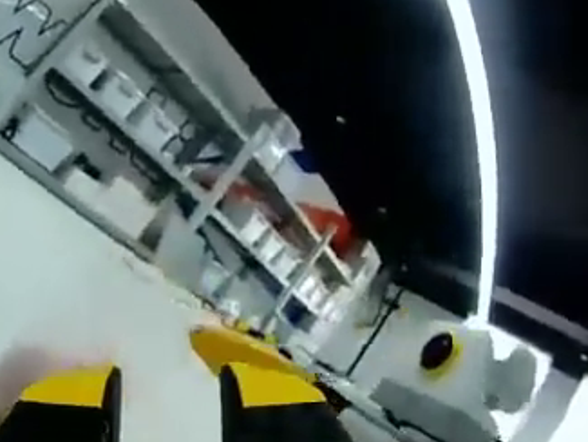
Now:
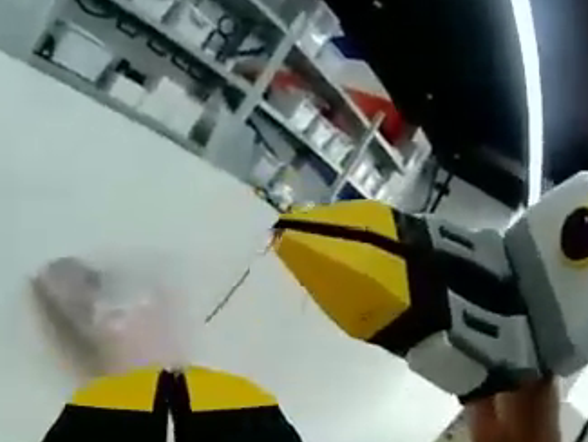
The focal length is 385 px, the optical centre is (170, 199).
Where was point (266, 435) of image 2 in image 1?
on the gripper
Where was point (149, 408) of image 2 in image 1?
on the gripper
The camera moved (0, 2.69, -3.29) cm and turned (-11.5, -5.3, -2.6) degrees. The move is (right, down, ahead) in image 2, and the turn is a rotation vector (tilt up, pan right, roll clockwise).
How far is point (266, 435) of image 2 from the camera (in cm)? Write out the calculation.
In image 1: it moves with the camera, so can't triangulate
Depth ~ 7.3 cm
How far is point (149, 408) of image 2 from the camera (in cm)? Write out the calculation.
In image 1: it moves with the camera, so can't triangulate
Depth ~ 8.6 cm
